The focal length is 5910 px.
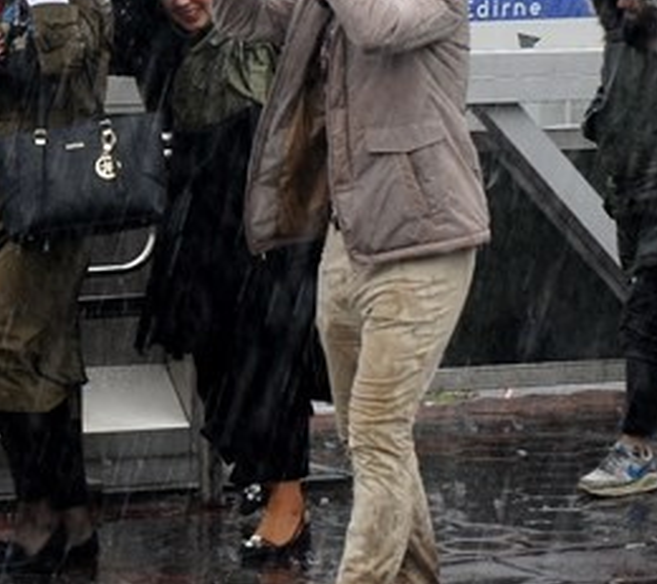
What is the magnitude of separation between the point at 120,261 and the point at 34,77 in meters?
2.28

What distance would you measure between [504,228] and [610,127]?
384cm

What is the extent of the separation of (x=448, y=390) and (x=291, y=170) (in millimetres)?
7613

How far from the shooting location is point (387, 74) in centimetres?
1283

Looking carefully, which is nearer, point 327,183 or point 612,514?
point 327,183

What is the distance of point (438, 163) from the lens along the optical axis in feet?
42.1

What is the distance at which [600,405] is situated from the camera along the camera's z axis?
20808 millimetres

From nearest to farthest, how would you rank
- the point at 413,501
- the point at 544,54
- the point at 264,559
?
1. the point at 413,501
2. the point at 264,559
3. the point at 544,54

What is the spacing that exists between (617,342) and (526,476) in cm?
343

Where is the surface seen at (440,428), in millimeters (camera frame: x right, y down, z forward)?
(380, 461, 19984)

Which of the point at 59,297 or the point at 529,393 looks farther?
the point at 529,393

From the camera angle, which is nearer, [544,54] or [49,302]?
[49,302]

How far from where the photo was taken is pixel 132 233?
662 inches

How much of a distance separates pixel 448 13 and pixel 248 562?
2927mm

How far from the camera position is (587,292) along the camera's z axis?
21.3 metres

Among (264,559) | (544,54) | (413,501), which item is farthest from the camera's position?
(544,54)

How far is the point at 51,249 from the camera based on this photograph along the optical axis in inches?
578

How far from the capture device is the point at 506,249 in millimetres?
21123

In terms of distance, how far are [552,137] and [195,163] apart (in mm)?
6057

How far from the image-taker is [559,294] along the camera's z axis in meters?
21.3

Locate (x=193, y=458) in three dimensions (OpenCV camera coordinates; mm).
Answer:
(-393, 485, 17200)

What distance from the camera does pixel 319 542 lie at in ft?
52.3

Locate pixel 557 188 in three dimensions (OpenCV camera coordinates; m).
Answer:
(0.81, -0.37, 21.06)
